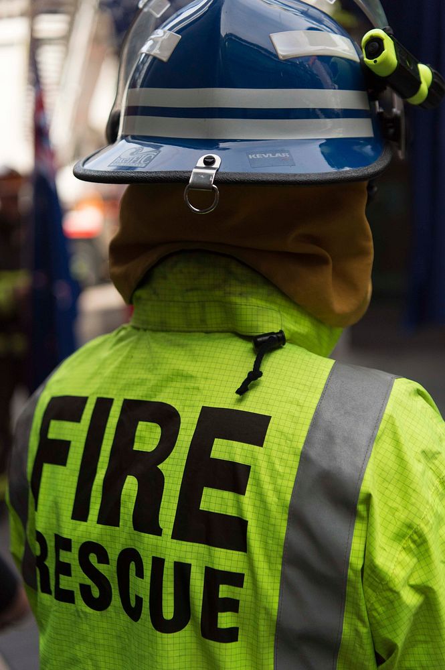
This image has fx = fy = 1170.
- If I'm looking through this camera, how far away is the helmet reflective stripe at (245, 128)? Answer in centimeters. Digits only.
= 105.8
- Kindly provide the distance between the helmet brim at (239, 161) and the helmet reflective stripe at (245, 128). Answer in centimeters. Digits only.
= 3.8
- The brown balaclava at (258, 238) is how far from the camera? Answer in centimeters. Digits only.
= 105.3
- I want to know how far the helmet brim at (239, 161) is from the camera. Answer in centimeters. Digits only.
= 103.8
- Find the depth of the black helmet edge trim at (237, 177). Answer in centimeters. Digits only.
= 101.4
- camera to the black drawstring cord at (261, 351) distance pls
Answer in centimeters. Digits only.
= 103.8
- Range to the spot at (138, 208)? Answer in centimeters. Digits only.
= 110.5
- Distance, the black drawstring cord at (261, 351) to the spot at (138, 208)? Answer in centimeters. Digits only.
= 18.8
